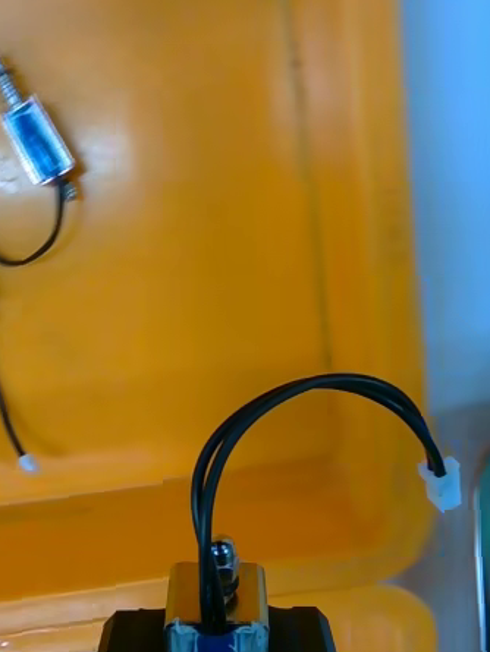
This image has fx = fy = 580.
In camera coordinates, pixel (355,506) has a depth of 235 millimeters.
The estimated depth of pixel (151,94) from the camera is 232 millimeters.
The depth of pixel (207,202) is 243 millimeters.
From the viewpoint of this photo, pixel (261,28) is 229 millimeters away.
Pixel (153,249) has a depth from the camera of 246 millimeters.
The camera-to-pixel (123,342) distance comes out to 255 millimeters.
